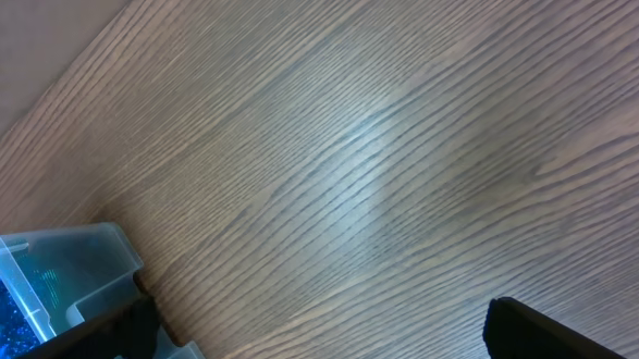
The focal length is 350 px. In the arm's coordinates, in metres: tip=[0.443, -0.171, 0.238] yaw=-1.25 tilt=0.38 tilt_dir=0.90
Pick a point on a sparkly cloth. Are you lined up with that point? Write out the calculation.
Sparkly cloth: pixel (3, 321)
Going straight down, the gripper lands at: (378, 194)
Offset right in the image ≈ -0.311 m
Offset up in the image ≈ -0.106 m
Image right, in the arm's axes = (cos(yaw), sin(yaw)) = (cos(-1.25), sin(-1.25)) = (0.315, -0.949)
Image up, in the arm's axes = (-sin(yaw), cos(yaw)) = (0.949, 0.315)
Move = offset right × image right + offset up × image up = -0.311 × (0.315, -0.949) + (-0.106) × (0.949, 0.315) = (-0.199, 0.262) m
Target = tip + move = (0.443, -0.171) + (-0.199, 0.262) = (0.244, 0.091) m
Distance to move = √((-0.199)² + 0.262²) = 0.329 m
Lined up (within 0.02 m)? 0.329 ≥ 0.02, so no
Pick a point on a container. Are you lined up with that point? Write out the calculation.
Container: pixel (66, 269)
Going straight down, the gripper lands at: (378, 194)
Offset right in the image ≈ -0.285 m
Offset up in the image ≈ -0.071 m
Image right, in the arm's axes = (cos(yaw), sin(yaw)) = (cos(-1.25), sin(-1.25)) = (0.315, -0.949)
Image up, in the arm's axes = (-sin(yaw), cos(yaw)) = (0.949, 0.315)
Move = offset right × image right + offset up × image up = -0.285 × (0.315, -0.949) + (-0.071) × (0.949, 0.315) = (-0.157, 0.248) m
Target = tip + move = (0.443, -0.171) + (-0.157, 0.248) = (0.286, 0.077) m
Distance to move = √((-0.157)² + 0.248²) = 0.294 m
Lined up (within 0.02 m)? 0.294 ≥ 0.02, so no
